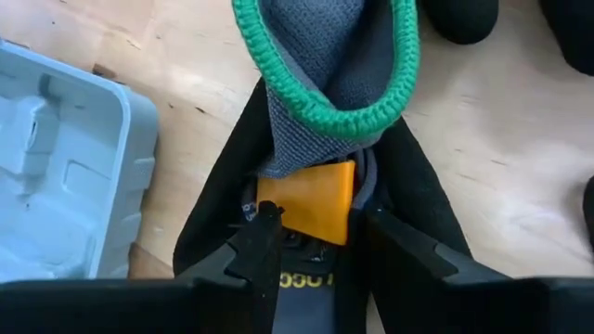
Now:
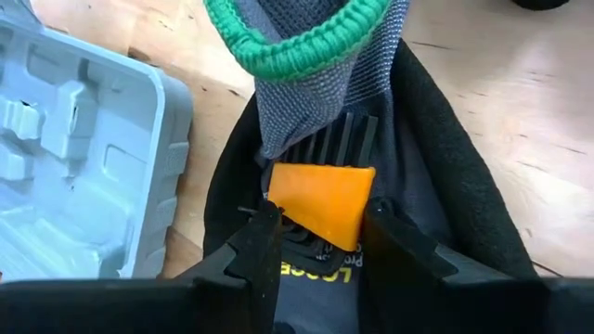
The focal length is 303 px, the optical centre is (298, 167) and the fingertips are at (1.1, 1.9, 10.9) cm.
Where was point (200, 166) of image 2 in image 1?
[166, 181]
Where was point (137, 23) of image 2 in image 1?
[104, 41]
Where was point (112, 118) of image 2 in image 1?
[74, 133]
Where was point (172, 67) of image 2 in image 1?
[138, 84]
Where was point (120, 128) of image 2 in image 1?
[82, 144]
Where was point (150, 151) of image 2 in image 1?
[115, 166]
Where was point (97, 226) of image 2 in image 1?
[55, 245]
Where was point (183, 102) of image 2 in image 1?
[149, 119]
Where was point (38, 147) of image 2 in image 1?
out of view
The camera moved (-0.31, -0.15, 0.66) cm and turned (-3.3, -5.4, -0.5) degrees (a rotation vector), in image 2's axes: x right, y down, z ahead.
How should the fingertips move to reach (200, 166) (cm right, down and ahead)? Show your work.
Match in image 1: (166, 181)
Lens distortion: small
Corrected for the turn = (166, 181) rotated by (3.3, 5.4, 0.5) degrees = (199, 162)
Shift in y = 162 - 166 = -4 px, too small to triangulate
Depth by eye ≈ 13.5 cm
Right of the camera = (x - centre x) × depth / focal length = (200 - 298) × 13.5 / 303 = -4.4 cm
Down from the camera = (y - centre y) × depth / focal length = (166 - 167) × 13.5 / 303 = 0.0 cm
From the fingertips = (right, down, depth) - fingertips = (-4.4, 0.0, 13.5) - (1.1, 1.9, 10.9) = (-5.5, -1.9, 2.6) cm
If I closed now, would that point be between the fingertips? no
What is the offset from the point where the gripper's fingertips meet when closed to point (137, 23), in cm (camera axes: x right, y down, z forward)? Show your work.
Match in image 1: (104, 41)
Lens distortion: small
Corrected for the turn = (104, 41) rotated by (3.3, 5.4, 0.5) degrees = (139, 26)
Shift in y = 26 - 23 = 3 px, too small to triangulate
Depth by eye ≈ 14.5 cm
Right of the camera = (x - centre x) × depth / focal length = (137 - 298) × 14.5 / 303 = -7.7 cm
Down from the camera = (y - centre y) × depth / focal length = (23 - 167) × 14.5 / 303 = -6.9 cm
From the fingertips = (right, down, depth) - fingertips = (-7.7, -6.9, 14.5) - (1.1, 1.9, 10.9) = (-8.8, -8.8, 3.6) cm
If I closed now, would that point be between the fingertips? no
